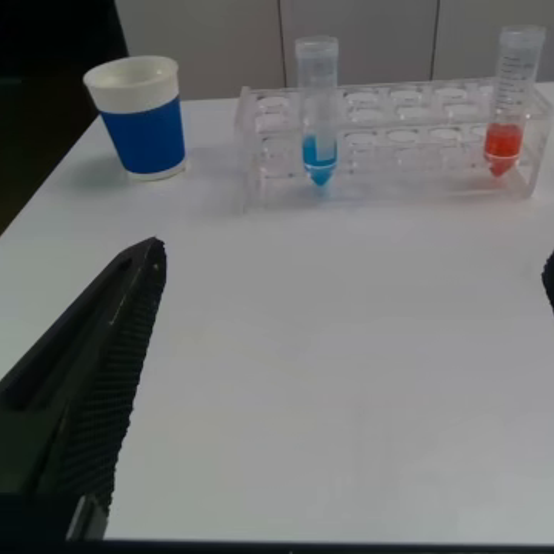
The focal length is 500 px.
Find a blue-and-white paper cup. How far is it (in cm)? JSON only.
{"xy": [134, 114], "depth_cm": 41.2}
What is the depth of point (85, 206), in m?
0.434
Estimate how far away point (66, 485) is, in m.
0.069
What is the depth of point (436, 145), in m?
0.392
